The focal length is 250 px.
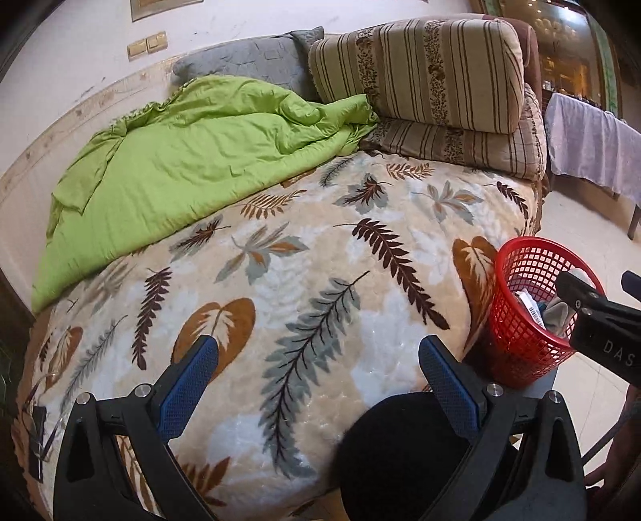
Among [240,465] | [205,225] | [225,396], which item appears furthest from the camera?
[205,225]

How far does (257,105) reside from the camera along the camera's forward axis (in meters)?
0.702

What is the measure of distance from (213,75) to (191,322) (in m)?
0.852

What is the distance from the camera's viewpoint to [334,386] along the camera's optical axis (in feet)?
0.685

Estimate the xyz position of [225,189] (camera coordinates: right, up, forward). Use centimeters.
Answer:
(-24.3, 20.2, 58.6)

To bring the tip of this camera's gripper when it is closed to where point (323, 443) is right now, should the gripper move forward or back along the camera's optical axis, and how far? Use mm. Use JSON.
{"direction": "forward", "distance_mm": 44}

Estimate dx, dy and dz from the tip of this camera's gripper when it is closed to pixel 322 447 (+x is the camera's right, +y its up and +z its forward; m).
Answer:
(0.003, -0.122, 0.043)

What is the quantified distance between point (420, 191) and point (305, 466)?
49.2 cm

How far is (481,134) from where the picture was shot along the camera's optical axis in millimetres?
486

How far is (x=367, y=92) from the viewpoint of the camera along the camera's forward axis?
68.9cm

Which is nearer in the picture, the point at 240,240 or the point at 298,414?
the point at 298,414

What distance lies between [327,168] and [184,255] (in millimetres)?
460

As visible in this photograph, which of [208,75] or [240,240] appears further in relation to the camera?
[208,75]

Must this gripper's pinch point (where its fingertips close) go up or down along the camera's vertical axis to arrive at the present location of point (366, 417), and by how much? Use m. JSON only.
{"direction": "down", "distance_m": 0.096}

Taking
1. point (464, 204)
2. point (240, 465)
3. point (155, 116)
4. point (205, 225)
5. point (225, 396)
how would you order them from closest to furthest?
1. point (240, 465)
2. point (225, 396)
3. point (464, 204)
4. point (205, 225)
5. point (155, 116)

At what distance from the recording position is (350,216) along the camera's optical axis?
1.433 feet

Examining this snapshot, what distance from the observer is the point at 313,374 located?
21.9cm

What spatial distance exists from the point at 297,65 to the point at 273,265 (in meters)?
0.956

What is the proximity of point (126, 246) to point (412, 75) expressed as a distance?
916mm

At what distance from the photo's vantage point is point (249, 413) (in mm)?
193

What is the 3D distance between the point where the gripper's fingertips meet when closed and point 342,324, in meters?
0.131

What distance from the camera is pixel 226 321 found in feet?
0.949

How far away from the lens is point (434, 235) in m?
0.342

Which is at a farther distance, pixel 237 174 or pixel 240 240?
pixel 237 174

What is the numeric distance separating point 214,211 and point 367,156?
0.476m

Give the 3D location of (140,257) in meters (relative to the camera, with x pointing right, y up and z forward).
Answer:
(-0.439, 0.024, 0.487)

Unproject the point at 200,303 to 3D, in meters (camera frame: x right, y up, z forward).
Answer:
(-0.174, -0.053, 0.329)
